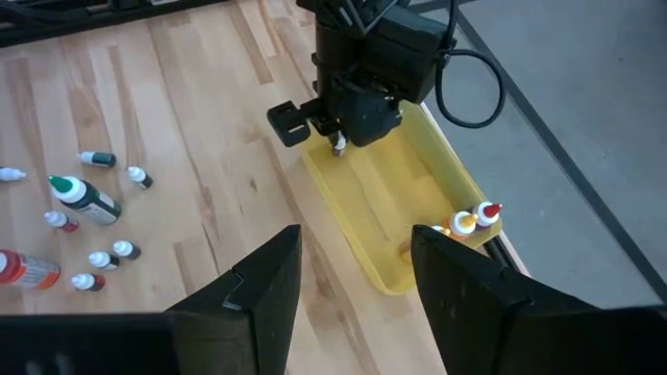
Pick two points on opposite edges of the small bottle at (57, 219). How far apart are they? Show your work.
Physical span ≈ 4.3 cm
Edges: (45, 213), (76, 229)
Apparent span = √((76 - 45)² + (229 - 213)²) = 35 px
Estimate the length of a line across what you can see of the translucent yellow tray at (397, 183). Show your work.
Physical span ≈ 20.1 cm
Edges: (339, 225), (455, 155)
Apparent span = √((455 - 339)² + (225 - 155)²) = 135 px
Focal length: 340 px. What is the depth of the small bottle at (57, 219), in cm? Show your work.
Distance = focal length × physical span / apparent span = 340 × 4.3 / 35 = 41.8 cm
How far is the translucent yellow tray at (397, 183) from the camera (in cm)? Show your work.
Distance = focal length × physical span / apparent span = 340 × 20.1 / 135 = 50.6 cm
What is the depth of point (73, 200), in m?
0.376
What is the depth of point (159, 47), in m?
0.572
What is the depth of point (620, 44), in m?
1.972
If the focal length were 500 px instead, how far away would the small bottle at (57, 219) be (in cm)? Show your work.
Distance = focal length × physical span / apparent span = 500 × 4.3 / 35 = 61.4 cm
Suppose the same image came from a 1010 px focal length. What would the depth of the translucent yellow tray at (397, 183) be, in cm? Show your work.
Distance = focal length × physical span / apparent span = 1010 × 20.1 / 135 = 150.4 cm
